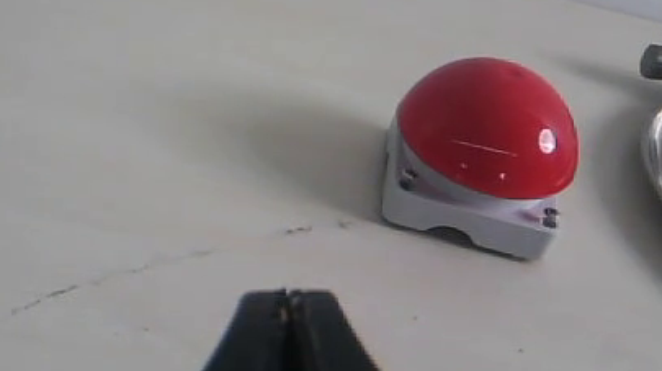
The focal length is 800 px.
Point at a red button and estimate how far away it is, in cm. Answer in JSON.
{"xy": [484, 118], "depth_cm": 38.0}
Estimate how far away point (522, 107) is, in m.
0.382
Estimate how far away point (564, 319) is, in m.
0.375
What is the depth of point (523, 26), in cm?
62.3
